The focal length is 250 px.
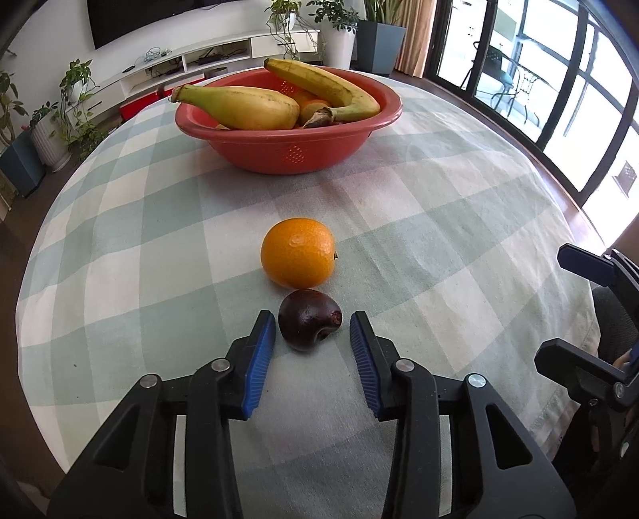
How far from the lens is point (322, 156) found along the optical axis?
0.169 m

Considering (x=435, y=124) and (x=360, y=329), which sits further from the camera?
(x=435, y=124)

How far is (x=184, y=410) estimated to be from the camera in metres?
0.063

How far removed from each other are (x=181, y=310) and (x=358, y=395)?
4.37 inches

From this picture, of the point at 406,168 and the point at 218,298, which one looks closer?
the point at 218,298

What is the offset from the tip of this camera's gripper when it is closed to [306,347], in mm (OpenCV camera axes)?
(-2, 11, -11)

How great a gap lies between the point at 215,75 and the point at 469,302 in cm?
211.6

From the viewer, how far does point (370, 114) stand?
164 mm

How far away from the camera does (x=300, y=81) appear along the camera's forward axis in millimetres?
204

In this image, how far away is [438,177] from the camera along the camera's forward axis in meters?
0.206

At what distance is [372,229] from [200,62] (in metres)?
2.060

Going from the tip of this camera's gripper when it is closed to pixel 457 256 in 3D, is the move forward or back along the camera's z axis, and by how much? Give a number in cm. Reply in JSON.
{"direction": "forward", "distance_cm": 2.8}

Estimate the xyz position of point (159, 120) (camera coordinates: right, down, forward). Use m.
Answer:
(-0.227, -0.202, 0.277)

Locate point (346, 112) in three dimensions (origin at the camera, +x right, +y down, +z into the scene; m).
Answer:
(0.024, -0.101, 0.153)

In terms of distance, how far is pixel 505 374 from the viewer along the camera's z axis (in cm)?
10.8

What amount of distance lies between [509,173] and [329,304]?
0.287m

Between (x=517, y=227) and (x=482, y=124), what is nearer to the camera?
(x=517, y=227)

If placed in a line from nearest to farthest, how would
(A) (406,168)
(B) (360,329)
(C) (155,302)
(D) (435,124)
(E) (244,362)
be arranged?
(E) (244,362) → (B) (360,329) → (C) (155,302) → (A) (406,168) → (D) (435,124)

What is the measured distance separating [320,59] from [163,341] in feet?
7.331

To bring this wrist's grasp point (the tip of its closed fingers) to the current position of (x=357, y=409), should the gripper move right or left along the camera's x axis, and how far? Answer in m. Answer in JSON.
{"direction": "right", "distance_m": 0.023}

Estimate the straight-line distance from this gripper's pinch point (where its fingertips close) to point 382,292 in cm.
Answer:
4.6

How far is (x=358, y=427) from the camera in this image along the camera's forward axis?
0.101 meters

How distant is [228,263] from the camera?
0.495ft

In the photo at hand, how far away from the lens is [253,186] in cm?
19.1

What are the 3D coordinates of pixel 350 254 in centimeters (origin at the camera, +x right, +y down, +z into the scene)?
(2.4, -0.1, 15.8)

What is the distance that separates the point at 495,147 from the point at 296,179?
0.296m

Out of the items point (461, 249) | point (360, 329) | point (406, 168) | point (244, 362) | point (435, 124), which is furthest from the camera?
point (435, 124)
